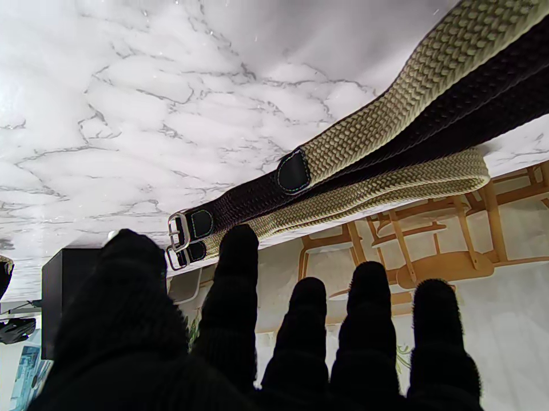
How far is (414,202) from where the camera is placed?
0.659 meters

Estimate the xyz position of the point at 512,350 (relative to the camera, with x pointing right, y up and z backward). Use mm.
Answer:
(417, -254, -511)

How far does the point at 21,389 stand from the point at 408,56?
125.96 inches

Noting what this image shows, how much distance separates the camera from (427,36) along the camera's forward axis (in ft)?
0.509

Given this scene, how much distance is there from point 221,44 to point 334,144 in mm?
106

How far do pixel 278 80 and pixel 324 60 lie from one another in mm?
27

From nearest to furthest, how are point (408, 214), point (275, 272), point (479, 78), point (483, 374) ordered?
point (479, 78) < point (483, 374) < point (408, 214) < point (275, 272)

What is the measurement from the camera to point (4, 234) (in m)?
0.348

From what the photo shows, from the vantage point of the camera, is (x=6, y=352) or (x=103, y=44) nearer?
(x=103, y=44)

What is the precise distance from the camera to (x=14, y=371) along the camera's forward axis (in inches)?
94.13

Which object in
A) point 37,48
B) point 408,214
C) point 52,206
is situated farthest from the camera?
point 408,214

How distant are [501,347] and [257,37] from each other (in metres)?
0.647

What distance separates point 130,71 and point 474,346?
66.6 cm

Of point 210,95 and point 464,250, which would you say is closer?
point 210,95

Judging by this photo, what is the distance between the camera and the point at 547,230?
54.2 cm

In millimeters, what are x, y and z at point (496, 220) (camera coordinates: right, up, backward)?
(433, -28, -585)

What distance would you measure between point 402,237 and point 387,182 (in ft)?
1.376

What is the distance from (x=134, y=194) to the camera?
29.7 centimetres

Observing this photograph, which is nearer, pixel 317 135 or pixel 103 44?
pixel 103 44

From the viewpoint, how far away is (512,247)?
0.560 meters

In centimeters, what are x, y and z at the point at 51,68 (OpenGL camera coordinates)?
(-9.9, 6.1, -14.6)

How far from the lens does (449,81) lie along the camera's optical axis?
145 millimetres

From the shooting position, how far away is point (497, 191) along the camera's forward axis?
1.956 feet
